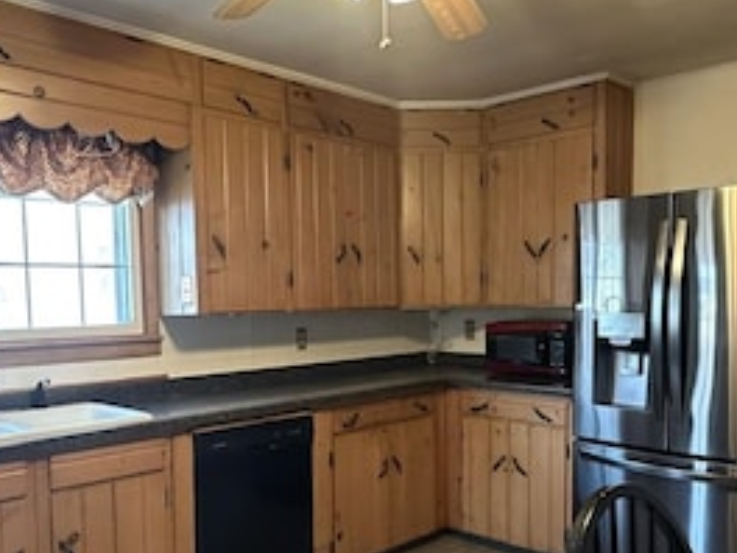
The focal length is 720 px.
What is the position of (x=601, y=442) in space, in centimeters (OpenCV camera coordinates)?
(102, 75, 312)

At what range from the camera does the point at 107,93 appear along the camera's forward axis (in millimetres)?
2945

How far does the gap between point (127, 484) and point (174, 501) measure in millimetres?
219

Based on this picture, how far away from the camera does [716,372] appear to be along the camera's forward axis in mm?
2817

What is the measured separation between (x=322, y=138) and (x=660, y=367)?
1.94 m

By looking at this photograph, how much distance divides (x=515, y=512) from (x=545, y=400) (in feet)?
2.01

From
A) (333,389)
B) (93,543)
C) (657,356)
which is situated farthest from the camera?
(333,389)

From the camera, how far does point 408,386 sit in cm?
370

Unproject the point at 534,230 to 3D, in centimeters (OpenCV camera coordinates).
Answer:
(87, -21, 386)

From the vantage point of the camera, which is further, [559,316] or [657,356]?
[559,316]

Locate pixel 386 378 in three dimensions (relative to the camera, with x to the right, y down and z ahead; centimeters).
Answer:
(10, 59, 395)

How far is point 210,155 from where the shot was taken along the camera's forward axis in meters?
3.26

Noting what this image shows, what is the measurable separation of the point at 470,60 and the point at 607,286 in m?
1.23

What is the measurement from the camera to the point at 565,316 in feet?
13.3

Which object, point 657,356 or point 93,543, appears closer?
point 93,543

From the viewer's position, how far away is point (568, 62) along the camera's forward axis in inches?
139

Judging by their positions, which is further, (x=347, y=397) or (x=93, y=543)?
(x=347, y=397)

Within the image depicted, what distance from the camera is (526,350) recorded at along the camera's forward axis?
12.0 feet

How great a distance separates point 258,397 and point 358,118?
159cm

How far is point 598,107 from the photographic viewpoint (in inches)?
145

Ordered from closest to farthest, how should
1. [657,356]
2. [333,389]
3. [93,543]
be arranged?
[93,543]
[657,356]
[333,389]

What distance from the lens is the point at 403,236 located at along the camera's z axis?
410 centimetres

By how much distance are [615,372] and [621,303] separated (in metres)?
0.30
